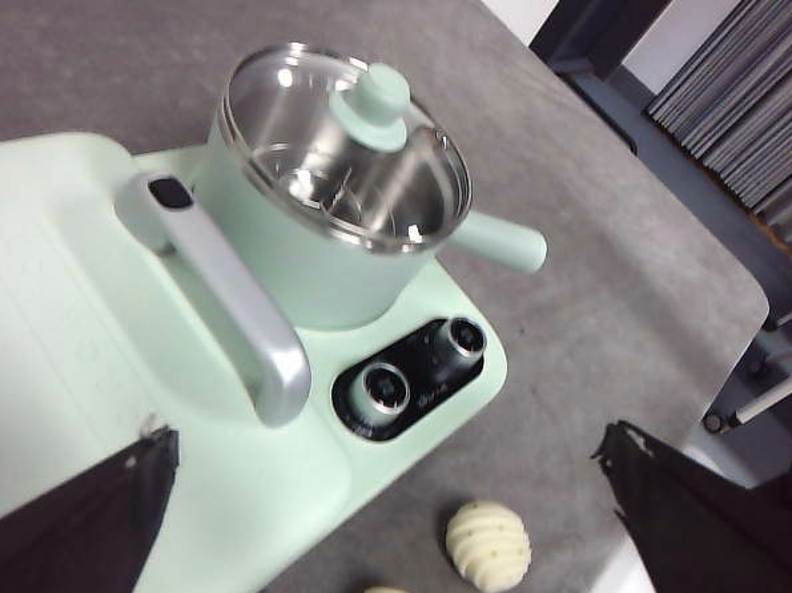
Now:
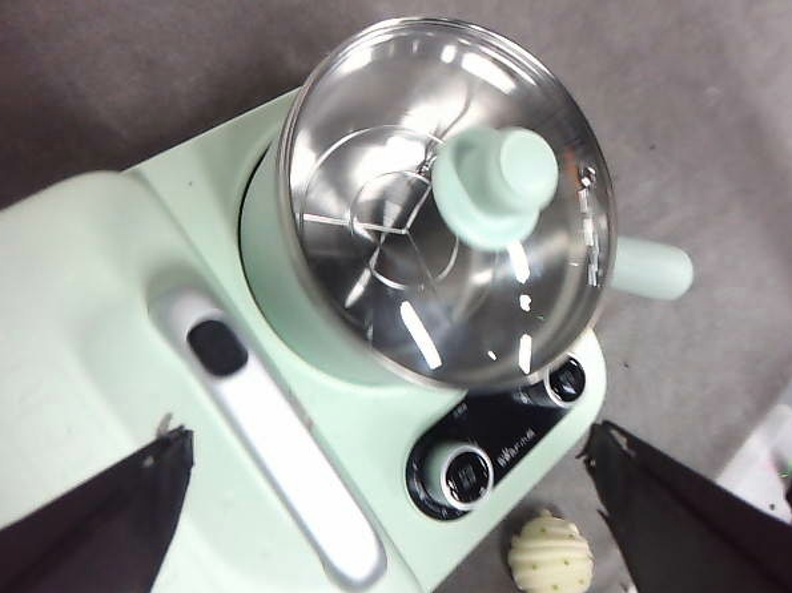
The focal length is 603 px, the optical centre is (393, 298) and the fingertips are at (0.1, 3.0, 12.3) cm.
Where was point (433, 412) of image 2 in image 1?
[354, 354]
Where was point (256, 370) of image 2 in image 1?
[199, 211]
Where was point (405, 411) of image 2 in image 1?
[331, 349]
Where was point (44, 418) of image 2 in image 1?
[22, 256]
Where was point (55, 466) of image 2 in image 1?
[26, 287]
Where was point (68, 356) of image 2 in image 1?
[47, 223]
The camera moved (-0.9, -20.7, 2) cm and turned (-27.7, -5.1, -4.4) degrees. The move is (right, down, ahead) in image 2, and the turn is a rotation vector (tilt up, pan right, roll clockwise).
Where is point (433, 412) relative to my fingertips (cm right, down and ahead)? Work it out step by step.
In image 1: (354, 354)
Lens distortion: small
With the camera's turn undone = (354, 354) rotated by (27.7, 5.1, 4.4) degrees = (415, 48)
Parallax in y = 48 − 412 = -364 px
Pixels from centre = 48 − 298 = -250 px
Depth = (focal length × move down − pixels from centre × move ahead) / parallax = (603 × (-20.7) − (-250) × 2) / (-364) = (-12482.1 − (-500)) / (-364) = -11982.1 / (-364) = 32.9 cm
Right of the camera = (x − centre x) × depth / focal length = (433 − 393) × 32.9 / 603 = 2.2 cm
Down from the camera = (y − centre y) × depth / focal length = (412 − 298) × 32.9 / 603 = 6.2 cm
From the fingertips = (right, down, depth) − fingertips = (2.2, 6.2, 32.9) − (0.1, 3.0, 12.3) = (2.1, 3.2, 20.6) cm
If I closed now, would that point be between the fingertips? no
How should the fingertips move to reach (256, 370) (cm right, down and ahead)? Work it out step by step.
In image 1: (199, 211)
Lens distortion: small
With the camera's turn undone = (199, 211) rotated by (27.7, 5.1, 4.4) degrees = (243, -148)
Parallax in y = -148 − 370 = -518 px
Pixels from centre = -148 − 298 = -446 px
Depth = (focal length × move down − pixels from centre × move ahead) / parallax = (603 × (-20.7) − (-446) × 2) / (-518) = (-12482.1 − (-892)) / (-518) = -11590.1 / (-518) = 22.4 cm
Right of the camera = (x − centre x) × depth / focal length = (256 − 393) × 22.4 / 603 = -5.1 cm
Down from the camera = (y − centre y) × depth / focal length = (370 − 298) × 22.4 / 603 = 2.7 cm
From the fingertips = (right, down, depth) − fingertips = (-5.1, 2.7, 22.4) − (0.1, 3.0, 12.3) = (-5.2, -0.3, 10.1) cm
If I closed now, would that point be between the fingertips? no
